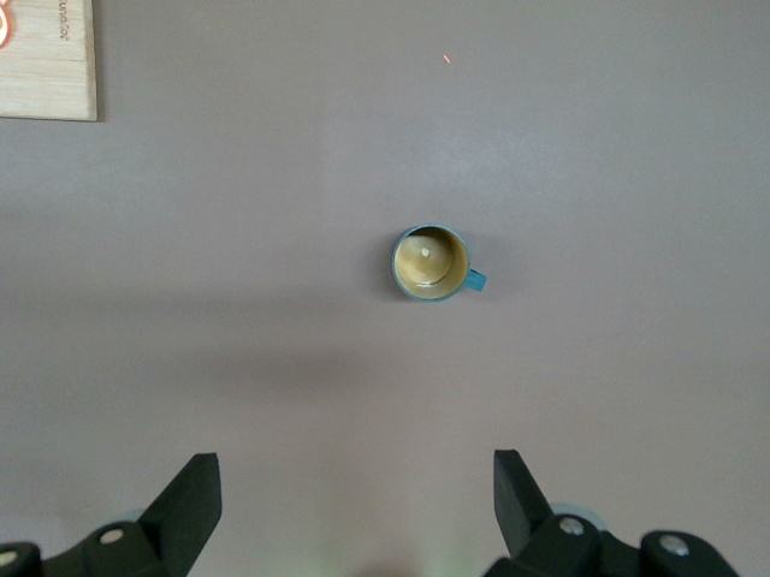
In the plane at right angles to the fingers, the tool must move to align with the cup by 6.8 centimetres right and 5.5 centimetres up.
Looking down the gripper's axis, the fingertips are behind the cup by 42.2 centimetres.
